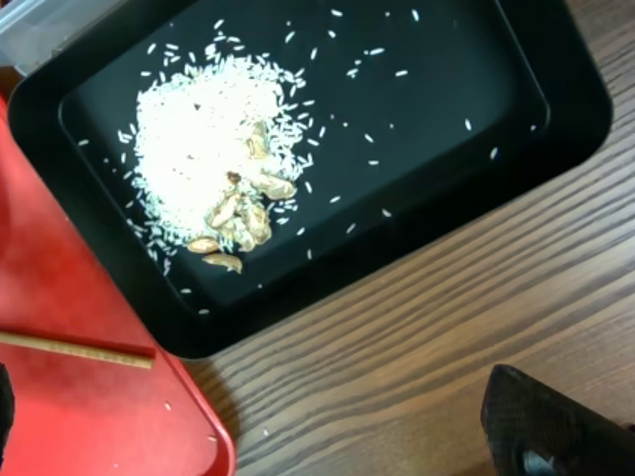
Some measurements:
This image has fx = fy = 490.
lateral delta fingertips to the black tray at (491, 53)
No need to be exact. About 13 cm to the right, I think.
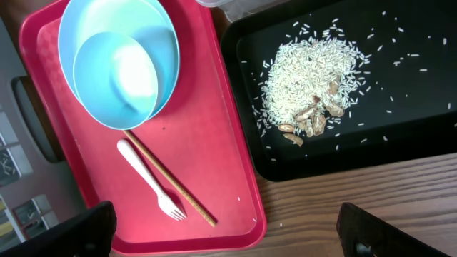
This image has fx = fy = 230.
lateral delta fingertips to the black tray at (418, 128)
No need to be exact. About 22 cm to the right, I think.
